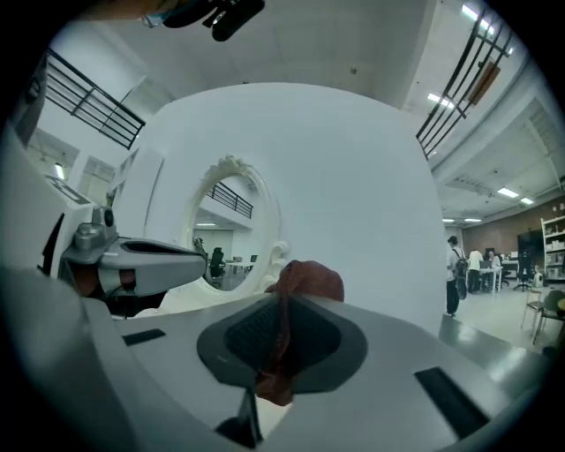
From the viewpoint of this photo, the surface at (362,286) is 0.42 m away.
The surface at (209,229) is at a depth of 0.64 m.
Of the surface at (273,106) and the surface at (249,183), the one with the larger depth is the surface at (273,106).
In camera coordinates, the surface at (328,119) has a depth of 0.61 m.
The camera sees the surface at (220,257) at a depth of 0.59 m.
